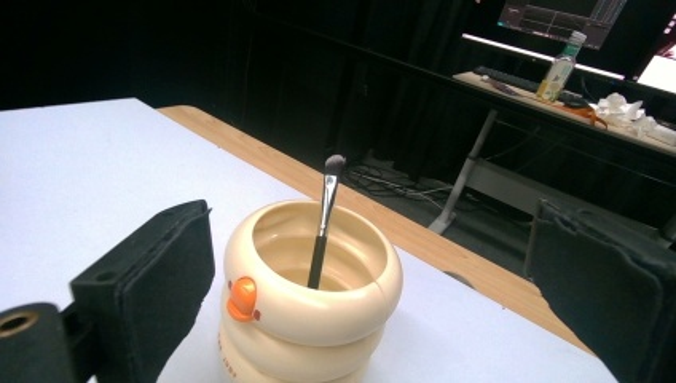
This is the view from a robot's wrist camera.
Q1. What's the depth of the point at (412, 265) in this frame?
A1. 14.2 inches.

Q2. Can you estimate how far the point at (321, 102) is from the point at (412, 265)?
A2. 50.4 inches.

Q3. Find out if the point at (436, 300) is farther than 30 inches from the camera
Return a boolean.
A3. False

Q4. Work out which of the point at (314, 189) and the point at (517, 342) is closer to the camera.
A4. The point at (517, 342).

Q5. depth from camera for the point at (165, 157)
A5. 16.9 inches.

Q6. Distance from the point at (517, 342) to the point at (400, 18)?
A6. 72.9 inches.

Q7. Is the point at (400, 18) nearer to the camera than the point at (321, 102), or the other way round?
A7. The point at (321, 102).

